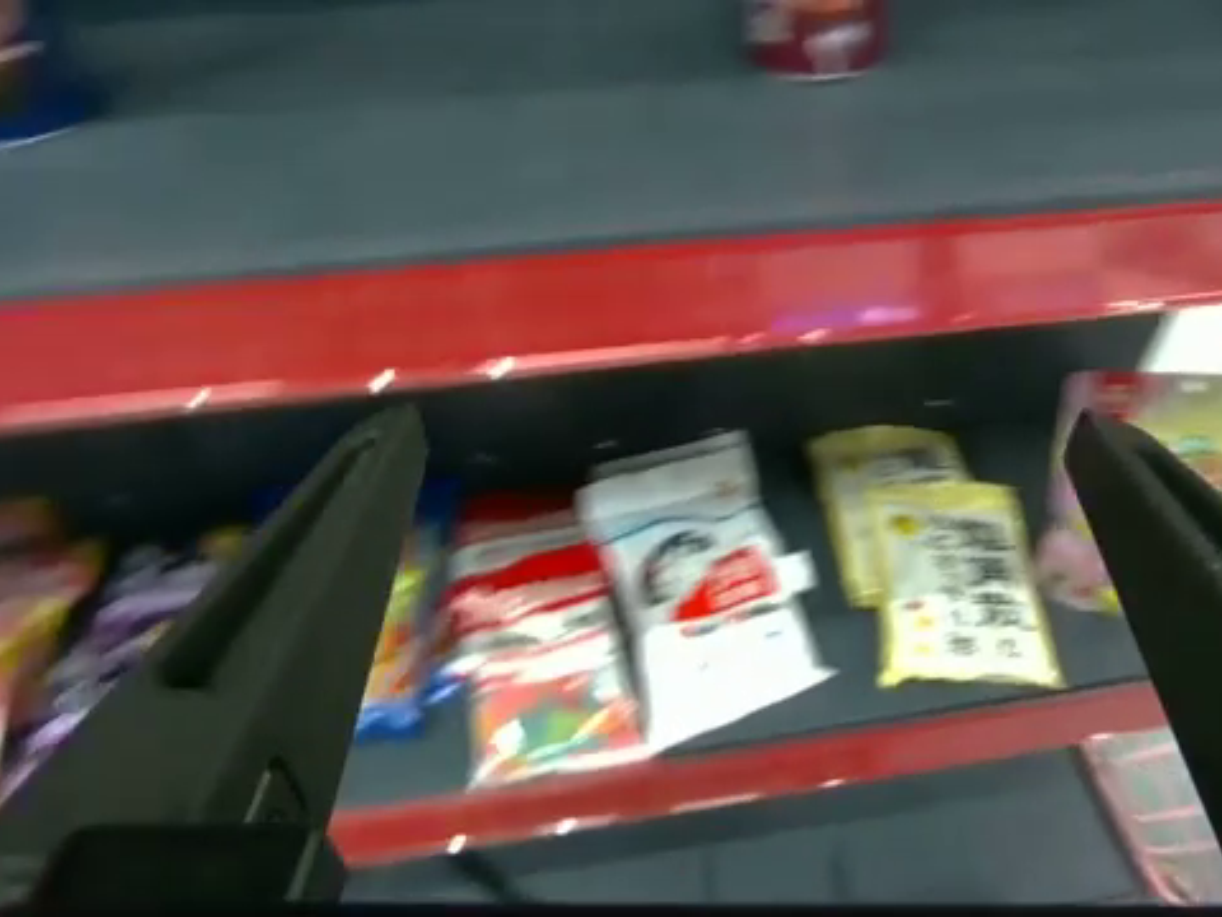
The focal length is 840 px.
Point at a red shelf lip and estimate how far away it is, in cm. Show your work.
Position in the image: (92, 357)
Edge pixels: (682, 242), (694, 356)
Apparent size = sqrt((694 - 682)**2 + (356 - 242)**2) = 115 px
Actual size ~ 4.0 cm
Distance from the camera = focal length * actual size / apparent size = 840 * 4.0 / 115 = 29.2 cm
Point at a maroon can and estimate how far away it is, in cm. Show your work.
Position in the image: (818, 39)
Edge pixels: (747, 40), (884, 40)
Apparent size = 884 - 747 = 137 px
Actual size ~ 6.5 cm
Distance from the camera = focal length * actual size / apparent size = 840 * 6.5 / 137 = 39.9 cm
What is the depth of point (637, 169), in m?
0.334
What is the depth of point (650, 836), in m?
0.954
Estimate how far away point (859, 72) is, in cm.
39.6
